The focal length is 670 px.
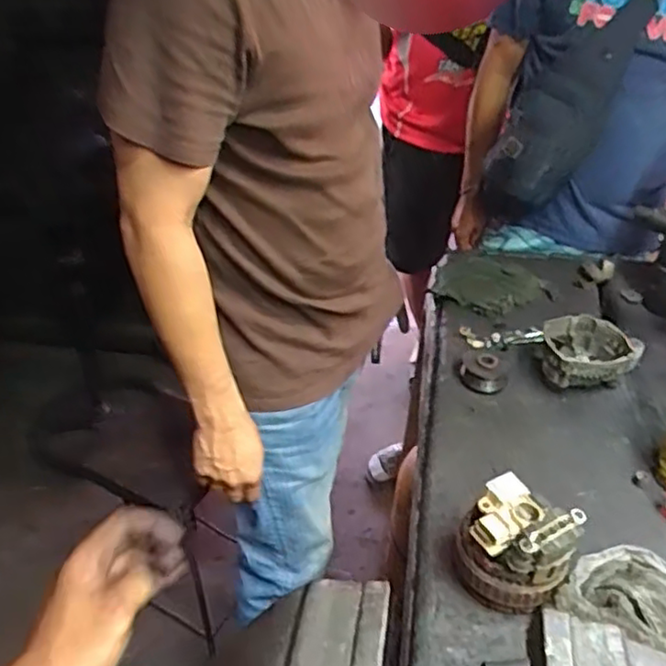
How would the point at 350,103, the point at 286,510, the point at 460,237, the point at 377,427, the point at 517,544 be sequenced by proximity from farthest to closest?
1. the point at 377,427
2. the point at 460,237
3. the point at 286,510
4. the point at 350,103
5. the point at 517,544

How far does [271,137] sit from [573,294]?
2.253 feet

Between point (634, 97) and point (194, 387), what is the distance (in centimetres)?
93.4

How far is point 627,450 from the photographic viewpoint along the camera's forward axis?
86.3 centimetres

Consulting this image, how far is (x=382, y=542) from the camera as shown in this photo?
5.563 feet

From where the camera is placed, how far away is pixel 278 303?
0.896 m

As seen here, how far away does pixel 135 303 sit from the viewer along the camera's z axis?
2068 millimetres

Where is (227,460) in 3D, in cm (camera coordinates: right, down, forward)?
(-12.7, 15.4, 80.4)

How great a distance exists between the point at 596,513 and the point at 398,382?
5.103 ft

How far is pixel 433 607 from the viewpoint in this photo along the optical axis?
0.681 metres

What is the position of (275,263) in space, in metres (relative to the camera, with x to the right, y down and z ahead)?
(-0.074, -0.089, 0.858)

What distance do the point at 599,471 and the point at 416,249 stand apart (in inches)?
53.44

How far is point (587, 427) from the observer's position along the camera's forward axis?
90.3 cm

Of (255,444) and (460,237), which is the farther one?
(460,237)

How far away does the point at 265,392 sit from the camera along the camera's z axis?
0.941 metres

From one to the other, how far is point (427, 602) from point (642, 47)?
966 mm

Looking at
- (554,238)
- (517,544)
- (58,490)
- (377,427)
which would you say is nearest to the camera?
(517,544)

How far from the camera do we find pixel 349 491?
6.269 feet

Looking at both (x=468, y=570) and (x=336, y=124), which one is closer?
(x=468, y=570)

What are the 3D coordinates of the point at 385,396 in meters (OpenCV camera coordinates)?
(0.184, 0.222, 2.315)

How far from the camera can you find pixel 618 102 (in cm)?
117.6

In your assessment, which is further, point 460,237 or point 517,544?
point 460,237

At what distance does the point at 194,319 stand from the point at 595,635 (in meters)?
0.488
